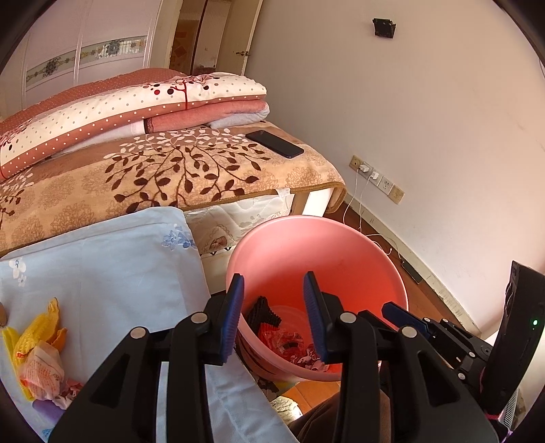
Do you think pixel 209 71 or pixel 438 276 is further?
pixel 209 71

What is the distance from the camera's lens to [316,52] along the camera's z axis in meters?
1.200

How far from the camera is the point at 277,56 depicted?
155.1cm

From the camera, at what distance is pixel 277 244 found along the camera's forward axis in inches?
11.72

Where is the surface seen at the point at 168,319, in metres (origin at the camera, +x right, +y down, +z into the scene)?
(-0.105, 0.095, 0.176)

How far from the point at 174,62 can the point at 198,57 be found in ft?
1.267

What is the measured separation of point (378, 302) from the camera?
25.5 cm

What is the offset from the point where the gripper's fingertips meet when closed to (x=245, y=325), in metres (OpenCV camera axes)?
(-0.024, 0.052, 0.033)

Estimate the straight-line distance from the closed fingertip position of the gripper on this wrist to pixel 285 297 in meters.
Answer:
0.291

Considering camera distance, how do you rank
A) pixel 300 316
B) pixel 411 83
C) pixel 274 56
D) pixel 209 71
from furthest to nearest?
1. pixel 209 71
2. pixel 274 56
3. pixel 411 83
4. pixel 300 316

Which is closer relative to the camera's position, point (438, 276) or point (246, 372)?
point (246, 372)

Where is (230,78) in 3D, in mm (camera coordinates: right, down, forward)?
(-120, -409, 474)

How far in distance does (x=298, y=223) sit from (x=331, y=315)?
0.715 feet

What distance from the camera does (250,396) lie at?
0.453 feet

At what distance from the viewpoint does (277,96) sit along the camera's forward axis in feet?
5.654

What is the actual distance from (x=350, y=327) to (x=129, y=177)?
1.318ft

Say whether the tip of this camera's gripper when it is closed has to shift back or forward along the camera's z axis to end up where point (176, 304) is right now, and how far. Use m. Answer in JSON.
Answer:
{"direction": "forward", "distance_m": 0.057}

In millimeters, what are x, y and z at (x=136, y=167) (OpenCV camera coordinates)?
(-262, -109, 331)

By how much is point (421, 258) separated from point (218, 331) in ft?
4.316

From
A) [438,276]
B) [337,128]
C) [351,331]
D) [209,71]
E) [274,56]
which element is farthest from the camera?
[209,71]

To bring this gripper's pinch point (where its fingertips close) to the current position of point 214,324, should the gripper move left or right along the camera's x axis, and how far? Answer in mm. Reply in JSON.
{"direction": "left", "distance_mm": 24}

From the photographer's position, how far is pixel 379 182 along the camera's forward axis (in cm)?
114.7

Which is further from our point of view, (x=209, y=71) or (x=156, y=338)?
(x=209, y=71)

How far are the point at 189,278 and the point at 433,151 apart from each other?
1215 millimetres

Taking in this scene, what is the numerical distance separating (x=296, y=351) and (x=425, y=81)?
1.330m

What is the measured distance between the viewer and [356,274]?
0.305 m

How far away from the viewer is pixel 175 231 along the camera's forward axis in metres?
0.259
